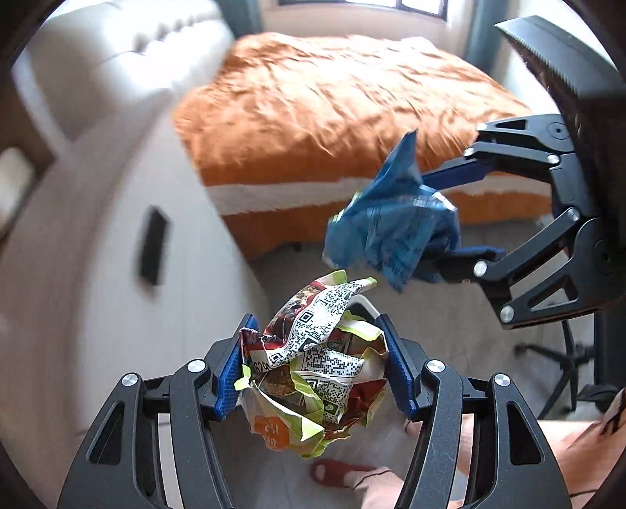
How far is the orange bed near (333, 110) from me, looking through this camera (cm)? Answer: 59.1
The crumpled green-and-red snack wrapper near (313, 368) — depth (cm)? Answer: 7.7
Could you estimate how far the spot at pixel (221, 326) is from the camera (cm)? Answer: 34.0
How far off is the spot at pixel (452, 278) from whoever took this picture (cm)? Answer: 11.7
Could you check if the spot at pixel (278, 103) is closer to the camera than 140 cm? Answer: Yep
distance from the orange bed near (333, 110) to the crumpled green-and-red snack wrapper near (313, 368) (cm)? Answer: 69.8
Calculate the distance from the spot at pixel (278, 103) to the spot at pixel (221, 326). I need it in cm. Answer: 63.1
